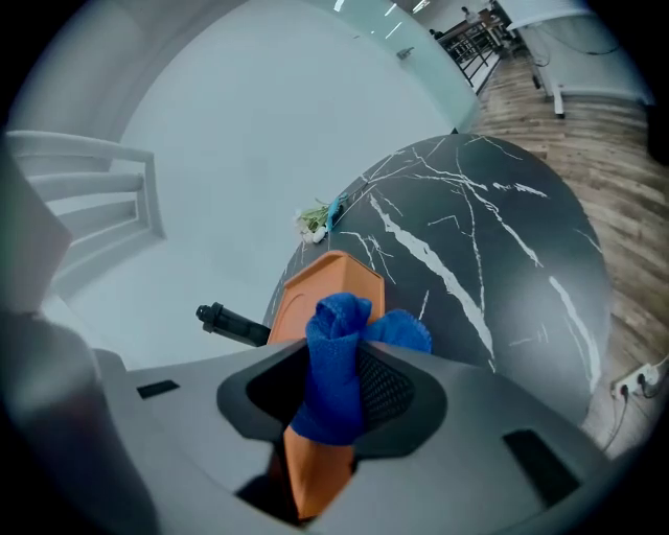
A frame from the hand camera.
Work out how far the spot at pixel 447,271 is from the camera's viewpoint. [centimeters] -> 13.5 centimeters
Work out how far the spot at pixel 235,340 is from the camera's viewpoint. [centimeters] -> 38.9 centimeters
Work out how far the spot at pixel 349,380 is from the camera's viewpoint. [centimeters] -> 9.3 centimeters
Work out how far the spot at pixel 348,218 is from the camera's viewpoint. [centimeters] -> 40.3 centimeters
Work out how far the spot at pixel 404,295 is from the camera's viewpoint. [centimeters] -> 16.4 centimeters
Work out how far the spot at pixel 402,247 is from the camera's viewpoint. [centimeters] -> 20.1 centimeters
